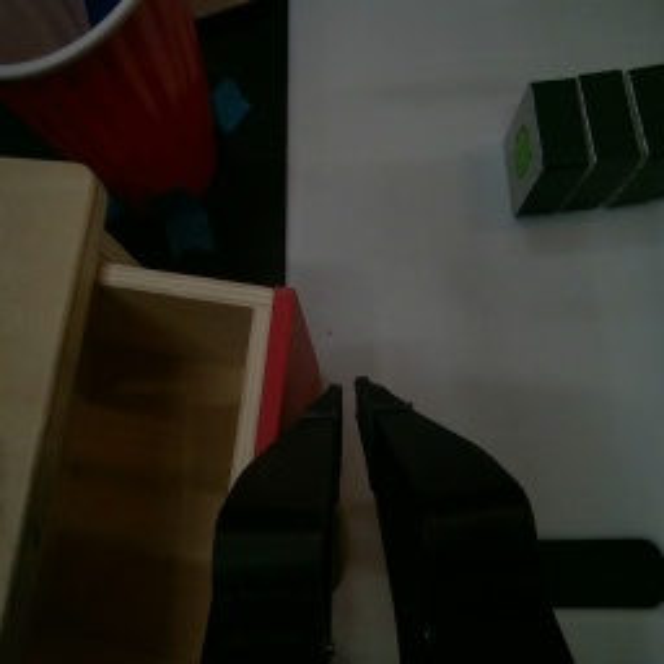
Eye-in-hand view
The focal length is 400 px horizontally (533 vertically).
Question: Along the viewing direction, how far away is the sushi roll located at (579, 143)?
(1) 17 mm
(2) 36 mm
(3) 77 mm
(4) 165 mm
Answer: 4

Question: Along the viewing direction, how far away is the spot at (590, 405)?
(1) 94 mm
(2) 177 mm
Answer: 2

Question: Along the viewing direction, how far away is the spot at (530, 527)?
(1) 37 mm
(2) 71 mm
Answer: 2

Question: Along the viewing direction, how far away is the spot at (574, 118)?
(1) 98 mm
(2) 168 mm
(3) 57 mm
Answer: 2

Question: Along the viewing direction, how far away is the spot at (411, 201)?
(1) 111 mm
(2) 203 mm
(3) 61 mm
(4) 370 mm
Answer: 2

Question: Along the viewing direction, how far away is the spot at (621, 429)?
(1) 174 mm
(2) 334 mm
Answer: 1

